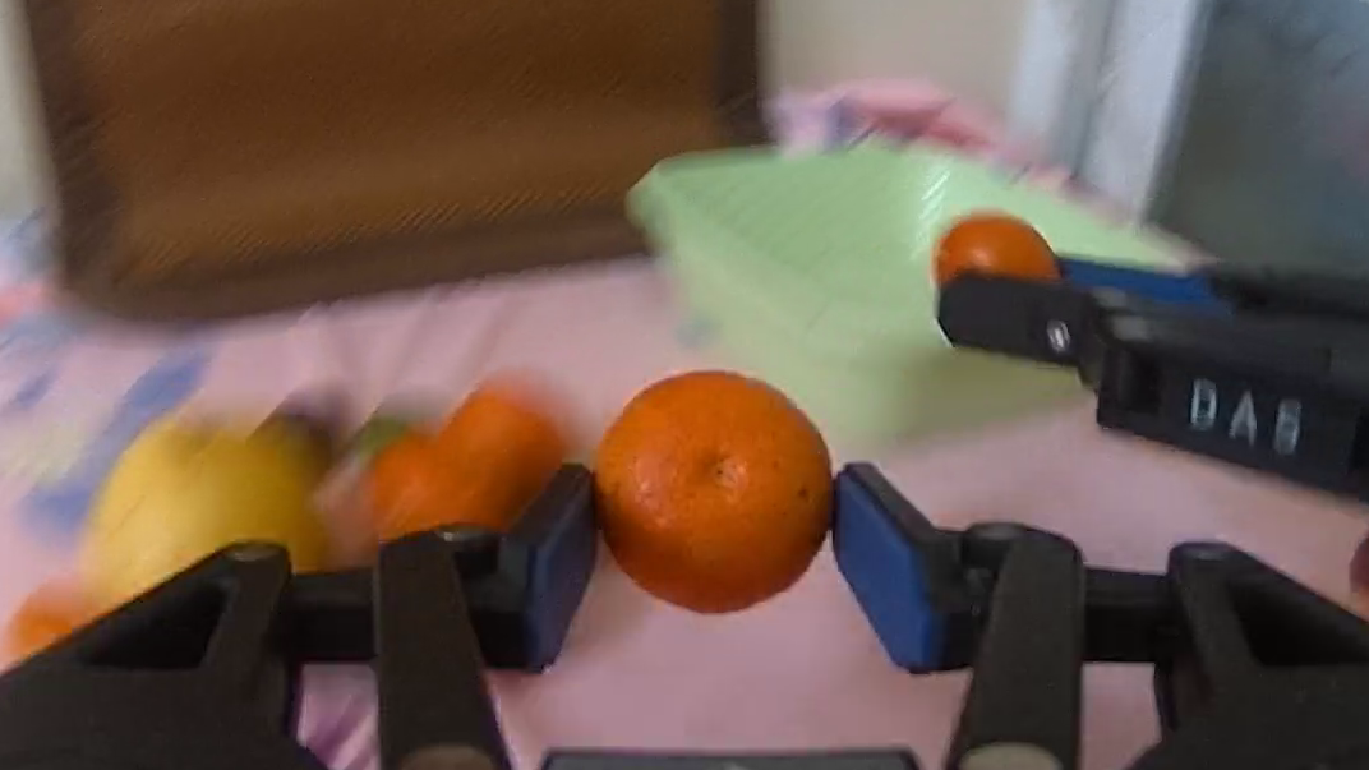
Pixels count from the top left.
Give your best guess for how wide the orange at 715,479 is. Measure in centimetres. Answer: approximately 3.7 cm
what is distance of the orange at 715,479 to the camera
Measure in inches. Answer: approximately 5.6 in
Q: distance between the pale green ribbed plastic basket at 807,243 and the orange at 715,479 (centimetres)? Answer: approximately 30.6 cm
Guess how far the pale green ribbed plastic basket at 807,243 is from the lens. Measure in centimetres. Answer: approximately 44.2 cm
